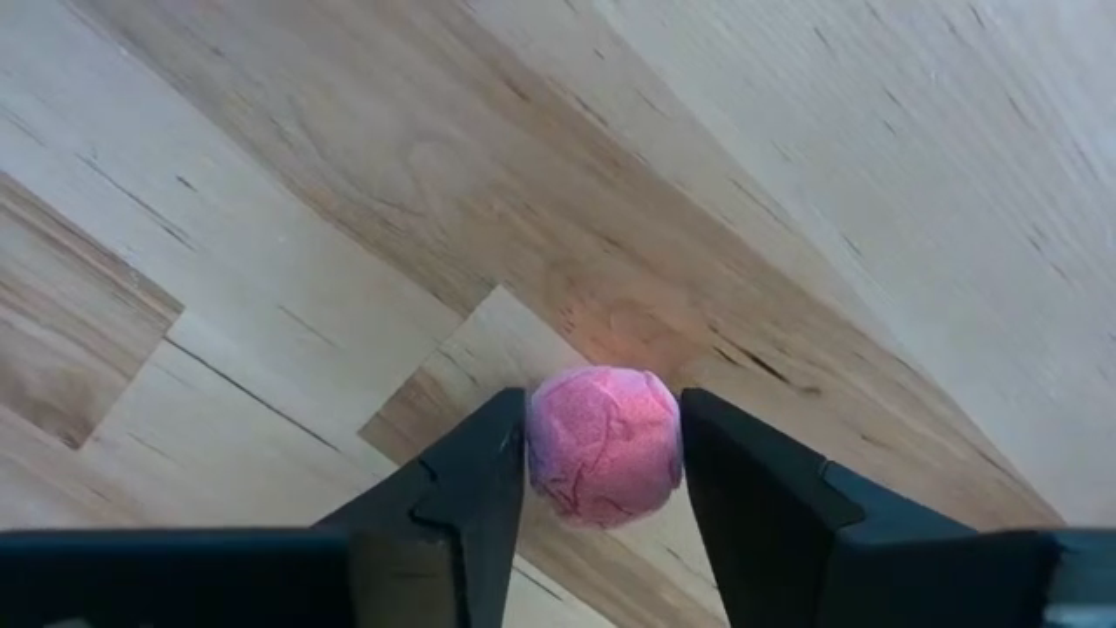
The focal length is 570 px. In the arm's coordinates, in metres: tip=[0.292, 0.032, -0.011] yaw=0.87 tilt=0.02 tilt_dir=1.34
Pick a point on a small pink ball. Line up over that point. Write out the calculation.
Small pink ball: at (604, 443)
Where the gripper would land: (614, 418)
Gap right in the picture ≈ -0.004 m
Gap up in the picture ≈ 0.005 m, ignoring height (the point only appears below the landing spot because of the viewpoint)
Picture right, in the arm's axes = (cos(yaw), sin(yaw)) = (cos(0.87), sin(0.87)) = (0.645, 0.764)
Picture up, in the arm's axes = (-sin(yaw), cos(yaw)) = (-0.764, 0.645)
Move = gap right · picture right + gap up · picture up = -0.004 · (0.645, 0.764) + 0.005 · (-0.764, 0.645) = (-0.006, 0.000) m
New position = tip + move = (0.292, 0.032) + (-0.006, 0.000) = (0.286, 0.032) m
Length of the move = √((-0.006)² + 0.000²) = 0.006 m
Lined up before the move (within 0.02 m)? 0.006 < 0.02, so yes
